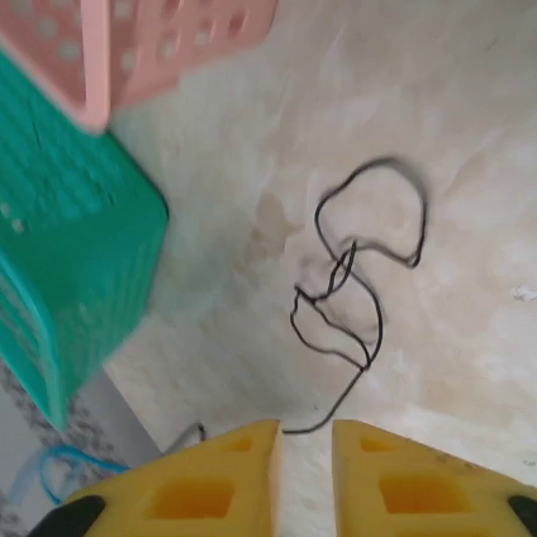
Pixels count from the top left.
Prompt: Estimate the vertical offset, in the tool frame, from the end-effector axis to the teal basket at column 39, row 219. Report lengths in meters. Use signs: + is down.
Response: 0.022

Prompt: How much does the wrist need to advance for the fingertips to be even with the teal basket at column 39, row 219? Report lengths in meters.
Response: 0.172

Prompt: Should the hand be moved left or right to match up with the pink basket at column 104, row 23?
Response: left

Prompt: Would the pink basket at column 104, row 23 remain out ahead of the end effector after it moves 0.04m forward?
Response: Yes

